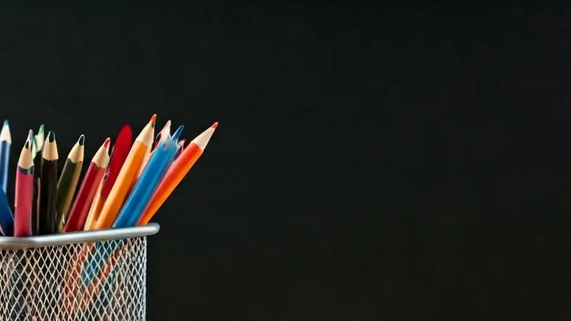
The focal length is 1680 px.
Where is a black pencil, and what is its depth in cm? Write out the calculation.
Pixel: (48, 185)
Edge pixels: (47, 233), (51, 130)
Size in pixels = √((51 − 47)² + (233 − 130)²) = 103 px
True size ≈ 3.7 cm
Depth = focal length × true size / size in pixels = 1680 × 3.7 / 103 = 60.3 cm
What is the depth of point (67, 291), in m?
0.621
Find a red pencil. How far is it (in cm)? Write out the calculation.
Pixel: (24, 188)
Edge pixels: (22, 236), (28, 131)
Size in pixels = √((28 − 22)² + (236 − 131)²) = 105 px
True size ≈ 3.7 cm
Depth = focal length × true size / size in pixels = 1680 × 3.7 / 105 = 59.2 cm
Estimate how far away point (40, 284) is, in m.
0.615
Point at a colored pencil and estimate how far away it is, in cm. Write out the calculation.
Pixel: (125, 177)
Edge pixels: (101, 228), (156, 115)
Size in pixels = √((156 − 101)² + (228 − 115)²) = 126 px
True size ≈ 4.7 cm
Depth = focal length × true size / size in pixels = 1680 × 4.7 / 126 = 62.7 cm
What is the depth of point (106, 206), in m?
0.629
